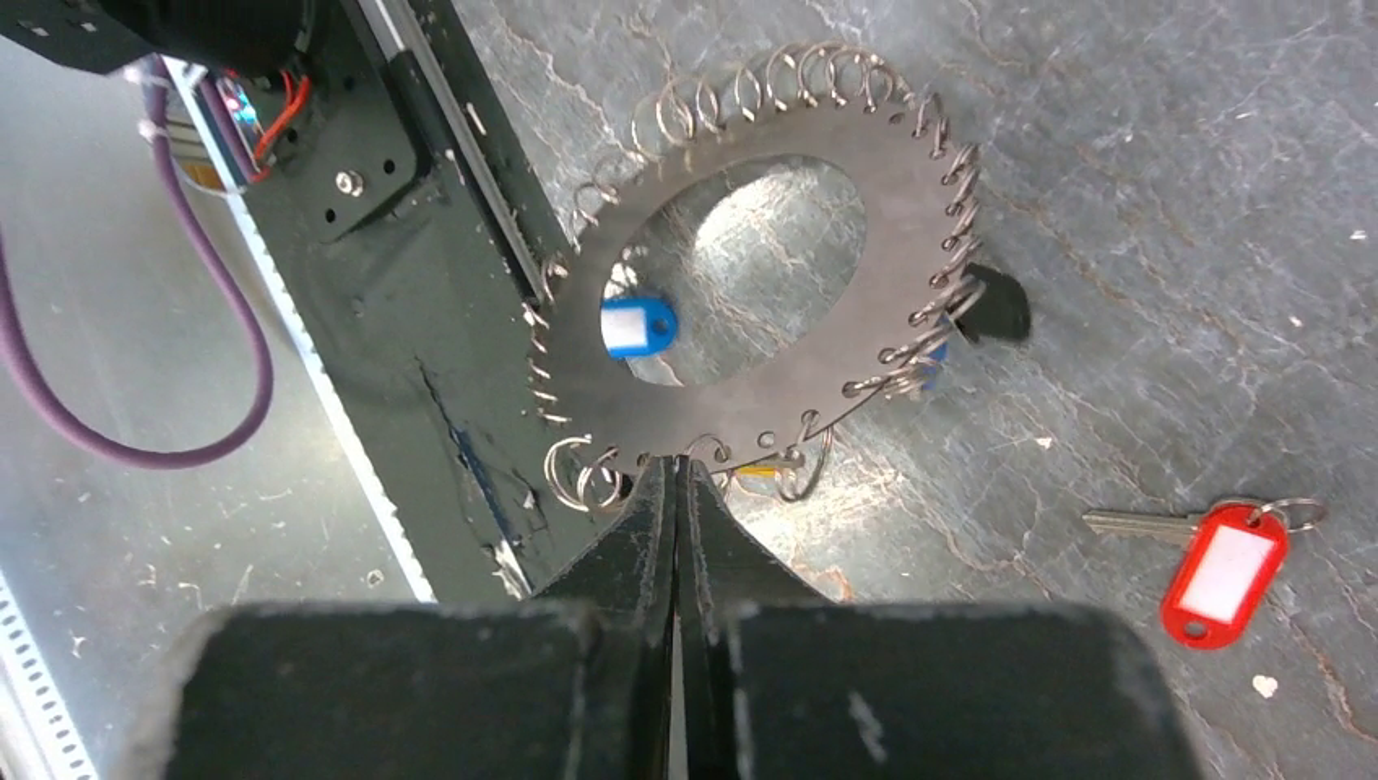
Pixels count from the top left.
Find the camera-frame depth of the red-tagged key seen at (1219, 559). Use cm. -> 21.1 cm
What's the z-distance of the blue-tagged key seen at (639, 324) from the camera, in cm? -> 25.7 cm
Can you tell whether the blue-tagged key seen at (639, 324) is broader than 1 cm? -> yes
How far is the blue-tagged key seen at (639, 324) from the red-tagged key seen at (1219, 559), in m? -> 0.200 m
